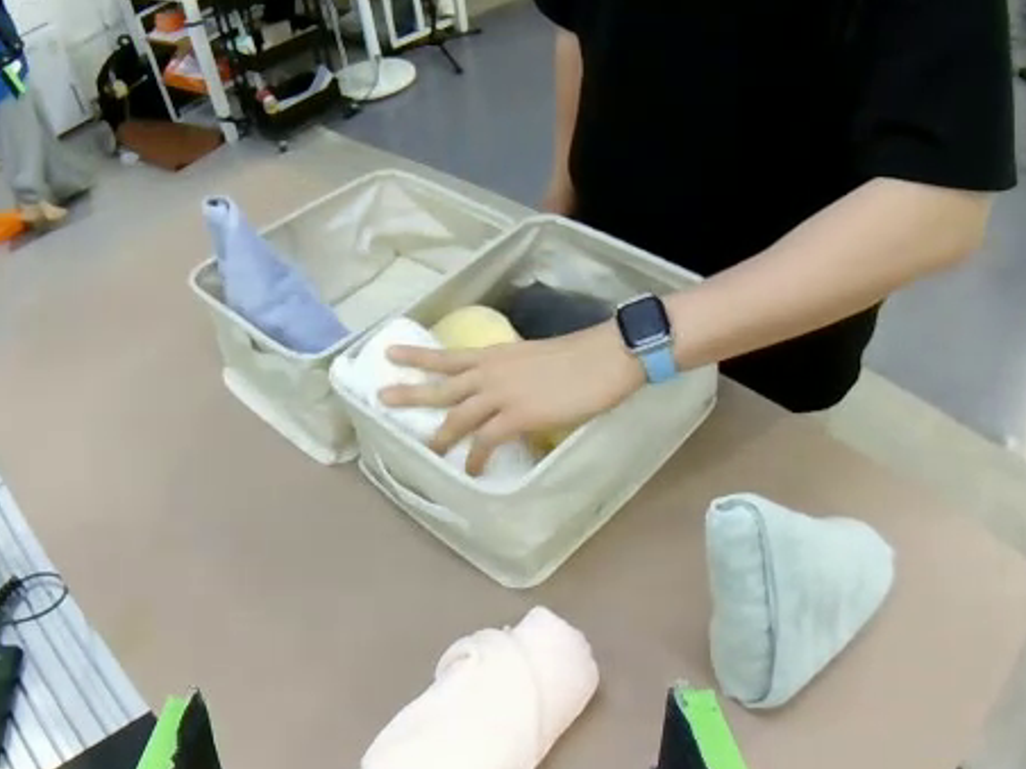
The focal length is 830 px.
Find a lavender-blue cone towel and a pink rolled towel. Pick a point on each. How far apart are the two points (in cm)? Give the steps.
Lavender-blue cone towel: at (262, 282), depth ≈ 76.9 cm
Pink rolled towel: at (457, 767), depth ≈ 49.9 cm
Gap in the image plane ≈ 41.2 cm
Depth gap = 76.9 - 49.9 = 27.0 cm
Straight-line distance = sqrt(gap in the image plane^2 + depth gap^2) = sqrt(41.2^2 + 27.0^2) = 49.3 cm
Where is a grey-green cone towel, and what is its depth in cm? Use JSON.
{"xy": [791, 590], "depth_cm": 48.1}
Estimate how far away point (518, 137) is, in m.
2.906
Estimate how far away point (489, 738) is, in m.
0.509
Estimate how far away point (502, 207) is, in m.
2.585
